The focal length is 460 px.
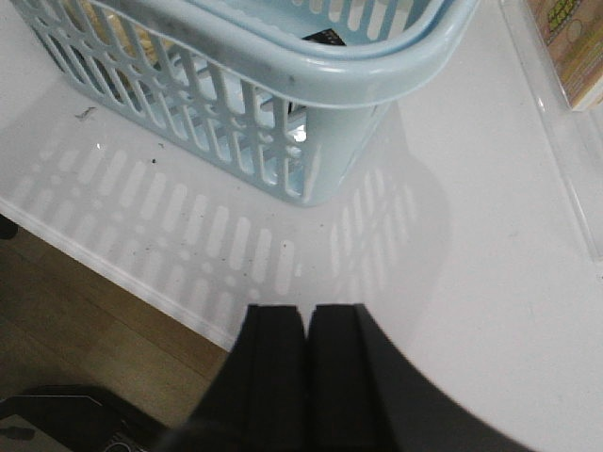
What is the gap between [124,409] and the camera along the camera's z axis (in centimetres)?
100.2

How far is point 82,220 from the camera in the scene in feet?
1.14

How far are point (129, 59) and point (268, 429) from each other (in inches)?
10.62

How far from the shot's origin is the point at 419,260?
1.158 feet

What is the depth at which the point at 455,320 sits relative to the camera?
33.4 centimetres

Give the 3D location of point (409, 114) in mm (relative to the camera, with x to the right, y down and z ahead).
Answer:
(99, -90, 414)

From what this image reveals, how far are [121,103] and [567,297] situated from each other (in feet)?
1.21

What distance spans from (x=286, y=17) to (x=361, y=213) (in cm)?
20.7

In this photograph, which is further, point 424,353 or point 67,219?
point 67,219

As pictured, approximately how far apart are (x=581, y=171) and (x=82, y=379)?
103.6cm

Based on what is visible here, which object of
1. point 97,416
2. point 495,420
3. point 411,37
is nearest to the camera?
point 411,37

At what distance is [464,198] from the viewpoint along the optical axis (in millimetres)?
380

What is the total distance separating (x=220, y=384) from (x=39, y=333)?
3.826 feet

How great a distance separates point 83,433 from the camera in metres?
0.94

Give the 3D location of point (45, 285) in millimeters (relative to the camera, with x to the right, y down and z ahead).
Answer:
(-603, 169, 1117)

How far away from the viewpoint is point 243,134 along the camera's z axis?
11.58 inches

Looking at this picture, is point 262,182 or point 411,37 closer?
point 411,37

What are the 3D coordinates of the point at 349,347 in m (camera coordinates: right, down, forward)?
(0.010, 0.027, 0.096)

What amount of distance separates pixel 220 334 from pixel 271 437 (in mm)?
259

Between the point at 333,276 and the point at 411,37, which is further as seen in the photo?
the point at 333,276

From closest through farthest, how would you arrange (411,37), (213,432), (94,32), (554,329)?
1. (213,432)
2. (411,37)
3. (94,32)
4. (554,329)

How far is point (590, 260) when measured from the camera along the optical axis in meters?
0.36

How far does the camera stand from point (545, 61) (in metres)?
0.45
